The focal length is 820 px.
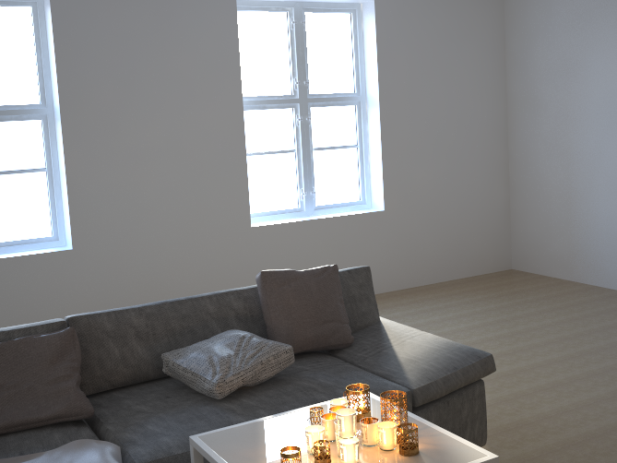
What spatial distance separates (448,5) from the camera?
6.86m

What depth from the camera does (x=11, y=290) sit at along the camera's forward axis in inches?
215

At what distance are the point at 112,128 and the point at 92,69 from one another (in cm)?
41

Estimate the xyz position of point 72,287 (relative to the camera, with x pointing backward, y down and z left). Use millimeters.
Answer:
(-5639, 375, 1592)

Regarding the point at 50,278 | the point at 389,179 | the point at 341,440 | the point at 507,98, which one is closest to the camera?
the point at 341,440

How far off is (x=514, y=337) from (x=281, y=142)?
7.98ft

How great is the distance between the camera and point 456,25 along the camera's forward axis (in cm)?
692

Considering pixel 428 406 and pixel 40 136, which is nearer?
pixel 428 406

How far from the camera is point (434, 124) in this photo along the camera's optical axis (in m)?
6.92

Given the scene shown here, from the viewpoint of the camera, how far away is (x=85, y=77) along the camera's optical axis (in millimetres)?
5534

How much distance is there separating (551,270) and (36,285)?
13.7 ft

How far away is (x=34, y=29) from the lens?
5.57 m

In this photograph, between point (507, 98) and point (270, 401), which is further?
point (507, 98)

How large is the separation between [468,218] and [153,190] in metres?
2.85

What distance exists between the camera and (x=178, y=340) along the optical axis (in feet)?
11.7

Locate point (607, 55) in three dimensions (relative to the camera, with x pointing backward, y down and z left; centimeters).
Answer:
(-620, -136, -232)

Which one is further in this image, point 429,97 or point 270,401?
point 429,97

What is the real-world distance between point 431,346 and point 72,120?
3153mm

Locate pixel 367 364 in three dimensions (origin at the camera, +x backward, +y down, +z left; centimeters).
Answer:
(-352, 57, -25)

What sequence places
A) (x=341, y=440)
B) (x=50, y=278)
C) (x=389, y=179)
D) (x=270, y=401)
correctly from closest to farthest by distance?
1. (x=341, y=440)
2. (x=270, y=401)
3. (x=50, y=278)
4. (x=389, y=179)

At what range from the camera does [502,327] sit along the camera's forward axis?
553cm

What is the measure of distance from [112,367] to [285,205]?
3339 millimetres

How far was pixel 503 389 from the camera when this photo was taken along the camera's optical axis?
14.2 feet
